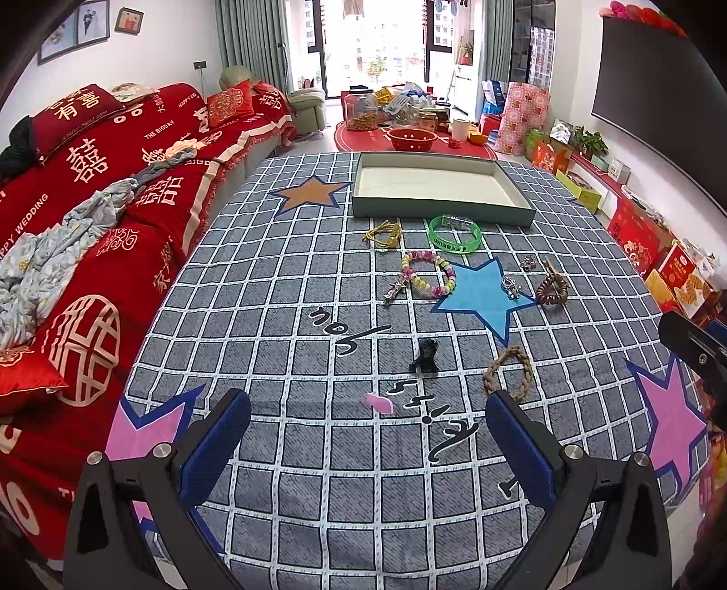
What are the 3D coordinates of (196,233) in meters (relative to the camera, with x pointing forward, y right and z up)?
(0.932, -0.671, 0.307)

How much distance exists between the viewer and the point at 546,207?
0.43m

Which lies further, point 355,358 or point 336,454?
point 355,358

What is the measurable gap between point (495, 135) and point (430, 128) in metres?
1.71

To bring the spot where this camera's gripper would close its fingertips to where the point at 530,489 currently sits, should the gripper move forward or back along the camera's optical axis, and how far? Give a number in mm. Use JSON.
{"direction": "back", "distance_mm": 68}

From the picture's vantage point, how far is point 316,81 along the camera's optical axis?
3361 millimetres

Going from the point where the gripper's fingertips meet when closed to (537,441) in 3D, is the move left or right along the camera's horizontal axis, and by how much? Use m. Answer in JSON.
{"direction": "right", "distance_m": 0.053}

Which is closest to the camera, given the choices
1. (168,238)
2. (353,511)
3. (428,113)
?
(353,511)

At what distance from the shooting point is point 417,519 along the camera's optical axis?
159 mm

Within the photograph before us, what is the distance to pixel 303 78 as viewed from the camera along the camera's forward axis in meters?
3.11

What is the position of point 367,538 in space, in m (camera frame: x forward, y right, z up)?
(0.150, 0.000, -0.162)

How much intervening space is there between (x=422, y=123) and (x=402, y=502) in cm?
136.8

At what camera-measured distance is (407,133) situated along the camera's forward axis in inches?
35.75

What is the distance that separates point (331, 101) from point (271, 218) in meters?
4.55

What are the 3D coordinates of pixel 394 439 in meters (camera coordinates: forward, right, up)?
(0.202, 0.021, -0.100)

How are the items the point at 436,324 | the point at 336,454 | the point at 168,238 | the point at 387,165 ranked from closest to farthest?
the point at 336,454
the point at 436,324
the point at 387,165
the point at 168,238

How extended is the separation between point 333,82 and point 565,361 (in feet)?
16.45

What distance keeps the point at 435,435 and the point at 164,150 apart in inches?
74.85

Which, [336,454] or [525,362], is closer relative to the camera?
[336,454]

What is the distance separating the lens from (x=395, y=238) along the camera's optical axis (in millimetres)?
341

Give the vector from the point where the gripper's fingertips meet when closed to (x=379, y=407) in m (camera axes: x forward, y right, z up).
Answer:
(0.088, 0.011, -0.044)

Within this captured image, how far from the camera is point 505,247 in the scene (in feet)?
1.15

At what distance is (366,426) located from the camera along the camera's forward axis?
20.9cm

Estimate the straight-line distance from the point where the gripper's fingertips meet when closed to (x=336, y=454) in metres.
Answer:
0.10

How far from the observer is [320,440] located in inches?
7.97

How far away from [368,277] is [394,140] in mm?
753

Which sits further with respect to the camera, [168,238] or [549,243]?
[168,238]
